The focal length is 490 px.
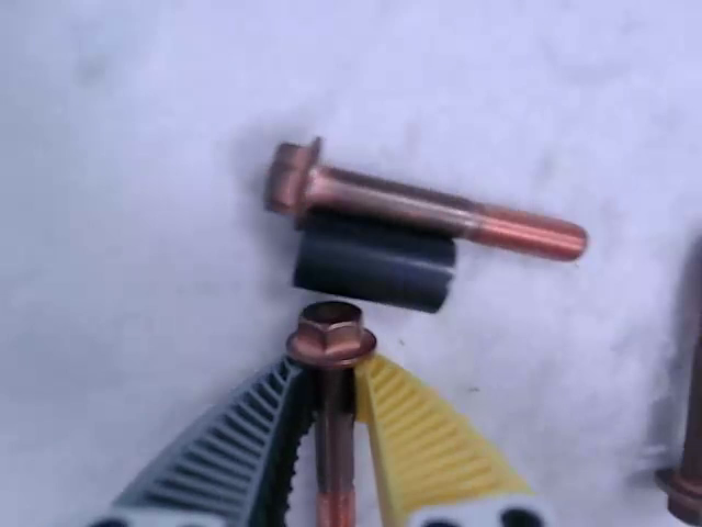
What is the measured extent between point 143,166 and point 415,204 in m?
0.067

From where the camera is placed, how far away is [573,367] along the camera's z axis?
13.3 centimetres

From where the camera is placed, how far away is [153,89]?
119mm

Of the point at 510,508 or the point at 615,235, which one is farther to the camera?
the point at 615,235

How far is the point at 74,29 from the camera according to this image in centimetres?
11.7

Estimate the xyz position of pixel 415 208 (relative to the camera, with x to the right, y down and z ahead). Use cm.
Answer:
(1.4, -1.3, 11.5)

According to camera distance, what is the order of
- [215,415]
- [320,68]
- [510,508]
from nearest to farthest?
[510,508] < [215,415] < [320,68]

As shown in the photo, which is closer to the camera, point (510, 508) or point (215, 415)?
point (510, 508)

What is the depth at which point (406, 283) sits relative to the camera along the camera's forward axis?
11.2 centimetres

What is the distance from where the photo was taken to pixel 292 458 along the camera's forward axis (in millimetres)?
99

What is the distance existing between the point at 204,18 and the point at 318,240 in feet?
0.197

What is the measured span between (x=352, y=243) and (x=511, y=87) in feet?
0.185

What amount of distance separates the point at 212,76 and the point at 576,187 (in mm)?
95

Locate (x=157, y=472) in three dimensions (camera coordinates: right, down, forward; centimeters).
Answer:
(-3.3, 3.6, 8.5)

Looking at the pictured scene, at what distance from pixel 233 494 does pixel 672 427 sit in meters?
0.121

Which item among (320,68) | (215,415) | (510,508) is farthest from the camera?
(320,68)

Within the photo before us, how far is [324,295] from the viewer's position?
0.421 ft

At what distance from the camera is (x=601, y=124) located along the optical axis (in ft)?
0.409

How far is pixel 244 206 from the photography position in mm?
124

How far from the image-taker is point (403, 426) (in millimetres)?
99

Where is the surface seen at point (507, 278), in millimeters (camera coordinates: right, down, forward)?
(40, 4, 129)

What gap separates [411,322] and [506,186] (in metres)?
0.042

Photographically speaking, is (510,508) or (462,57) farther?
(462,57)
